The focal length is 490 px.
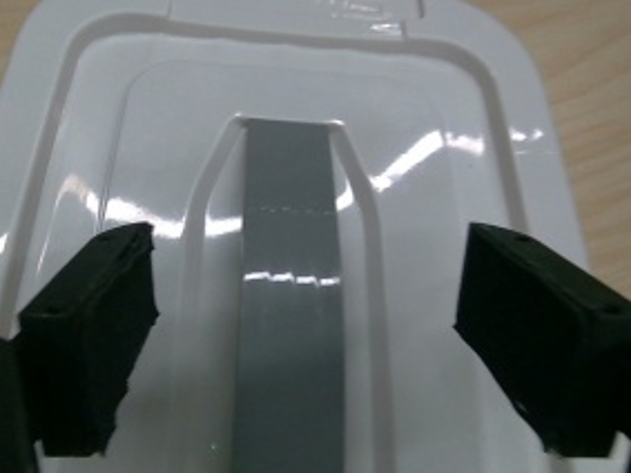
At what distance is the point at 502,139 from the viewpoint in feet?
0.53

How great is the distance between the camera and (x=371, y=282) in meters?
0.14

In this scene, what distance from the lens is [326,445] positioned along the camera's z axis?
0.366ft

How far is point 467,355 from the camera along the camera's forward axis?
0.465ft

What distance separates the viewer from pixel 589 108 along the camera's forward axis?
182 millimetres

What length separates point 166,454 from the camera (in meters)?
0.12

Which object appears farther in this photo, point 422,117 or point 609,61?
point 609,61

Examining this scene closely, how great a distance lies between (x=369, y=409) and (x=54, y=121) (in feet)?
0.41

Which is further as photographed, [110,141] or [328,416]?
[110,141]

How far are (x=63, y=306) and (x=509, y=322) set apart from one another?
7.2cm

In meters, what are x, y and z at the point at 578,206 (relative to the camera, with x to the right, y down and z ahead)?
(0.085, -0.010, 0.166)

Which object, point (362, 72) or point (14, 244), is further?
point (362, 72)

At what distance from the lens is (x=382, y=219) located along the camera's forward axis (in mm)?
146

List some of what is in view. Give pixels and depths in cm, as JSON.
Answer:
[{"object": "glossy white lid", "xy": [72, 141], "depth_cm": 13.9}]

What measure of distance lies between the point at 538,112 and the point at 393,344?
9.0cm

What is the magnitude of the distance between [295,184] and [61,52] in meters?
0.09

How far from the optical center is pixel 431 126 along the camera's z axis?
0.16 meters

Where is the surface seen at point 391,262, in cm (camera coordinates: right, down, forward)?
(2.2, 0.7, 14.4)
